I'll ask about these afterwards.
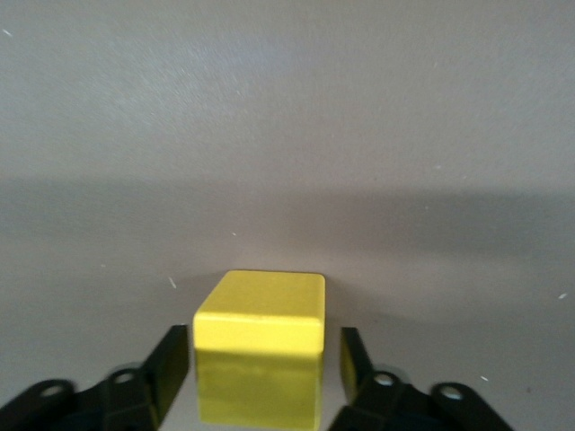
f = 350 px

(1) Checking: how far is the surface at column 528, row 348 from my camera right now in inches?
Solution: About 6.7 in
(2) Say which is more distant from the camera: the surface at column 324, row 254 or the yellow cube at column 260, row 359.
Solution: The surface at column 324, row 254
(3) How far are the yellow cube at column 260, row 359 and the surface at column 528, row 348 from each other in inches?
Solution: About 5.3 in
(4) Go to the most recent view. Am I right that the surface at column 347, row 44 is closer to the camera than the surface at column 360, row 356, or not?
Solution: No
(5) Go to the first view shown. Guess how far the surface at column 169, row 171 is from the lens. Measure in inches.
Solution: About 6.7 in
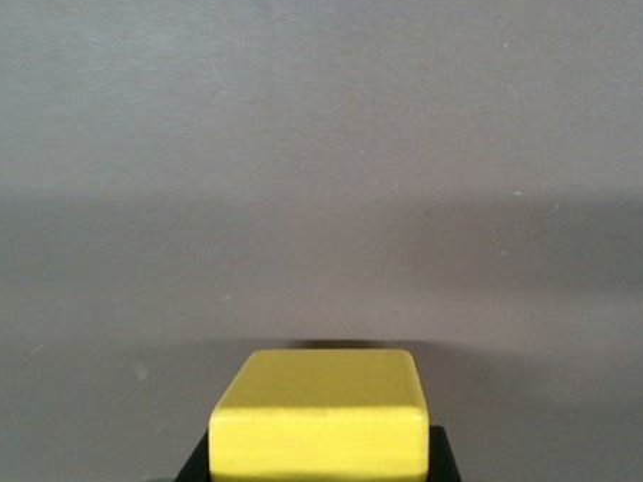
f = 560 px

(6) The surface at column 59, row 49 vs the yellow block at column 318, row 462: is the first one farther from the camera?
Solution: Yes
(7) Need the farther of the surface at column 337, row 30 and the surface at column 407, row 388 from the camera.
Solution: The surface at column 337, row 30
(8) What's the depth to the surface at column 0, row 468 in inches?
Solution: About 8.6 in
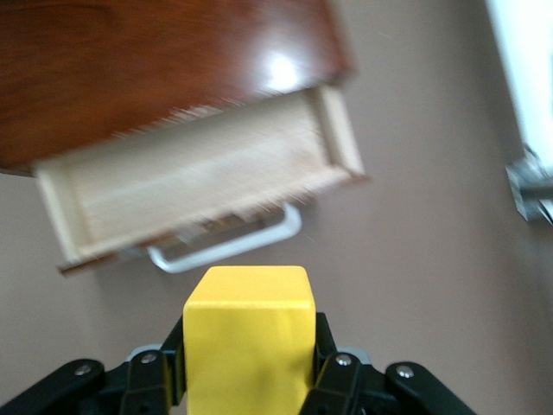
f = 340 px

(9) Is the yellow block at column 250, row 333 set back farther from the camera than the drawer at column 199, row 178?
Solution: No
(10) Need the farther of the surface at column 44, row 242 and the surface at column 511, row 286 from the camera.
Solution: The surface at column 511, row 286
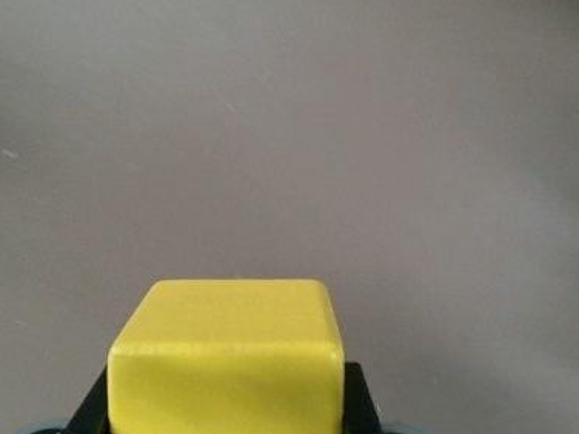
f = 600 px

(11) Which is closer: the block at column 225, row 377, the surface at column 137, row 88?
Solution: The block at column 225, row 377
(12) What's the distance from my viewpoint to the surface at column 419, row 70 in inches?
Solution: About 18.9 in
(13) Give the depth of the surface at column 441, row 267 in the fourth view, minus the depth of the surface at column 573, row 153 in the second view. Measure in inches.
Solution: 13.7 in
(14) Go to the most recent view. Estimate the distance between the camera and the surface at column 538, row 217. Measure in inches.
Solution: About 19.8 in
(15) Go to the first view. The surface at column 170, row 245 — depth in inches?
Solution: About 7.0 in
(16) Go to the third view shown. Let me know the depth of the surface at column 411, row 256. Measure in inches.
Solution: About 21.9 in
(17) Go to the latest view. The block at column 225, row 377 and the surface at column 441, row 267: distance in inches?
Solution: About 15.8 in
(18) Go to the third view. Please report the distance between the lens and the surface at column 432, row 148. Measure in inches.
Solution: About 21.9 in
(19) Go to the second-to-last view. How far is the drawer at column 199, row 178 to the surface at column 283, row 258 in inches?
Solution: About 8.1 in
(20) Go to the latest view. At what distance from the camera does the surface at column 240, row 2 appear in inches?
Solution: About 18.5 in
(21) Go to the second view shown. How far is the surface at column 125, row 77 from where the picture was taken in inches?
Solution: About 7.1 in
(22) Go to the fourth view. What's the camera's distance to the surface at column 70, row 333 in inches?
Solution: About 20.4 in
